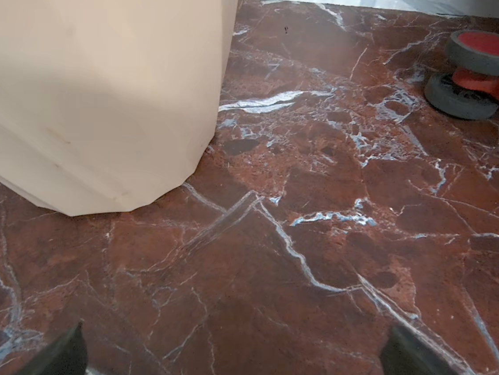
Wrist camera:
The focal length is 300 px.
From the hand camera's perspective, the wheel located at <484, 52> is offset from the gripper centerline by 6.4 cm up.
